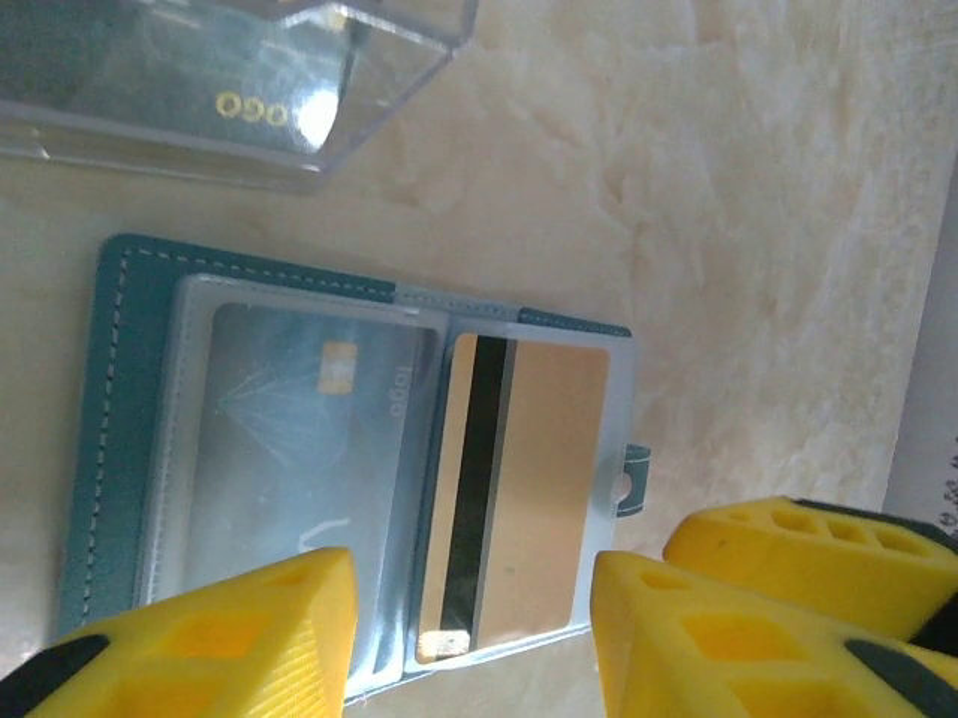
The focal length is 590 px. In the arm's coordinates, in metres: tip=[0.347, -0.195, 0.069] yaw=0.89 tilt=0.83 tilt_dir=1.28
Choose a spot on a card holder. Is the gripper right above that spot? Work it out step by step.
Card holder: at (280, 410)
Going straight down, the gripper lands at: (326, 501)
Error right in the image: about -0.009 m
Error up in the image: about 0.021 m
Image right, in the arm's axes = (cos(yaw), sin(yaw)) = (cos(0.89), sin(0.89)) = (0.629, 0.777)
Image up, in the arm's axes = (-sin(yaw), cos(yaw)) = (-0.777, 0.629)
Move = error right * image right + error up * image up = -0.009 * (0.629, 0.777) + 0.021 * (-0.777, 0.629) = (-0.022, 0.006) m
New position = tip + move = (0.347, -0.195) + (-0.022, 0.006) = (0.325, -0.189) m
Length of the move = sqrt((-0.022)^2 + 0.006^2) = 0.023 m
Lined up (within 0.02 m)? 0.023 >= 0.02, so no
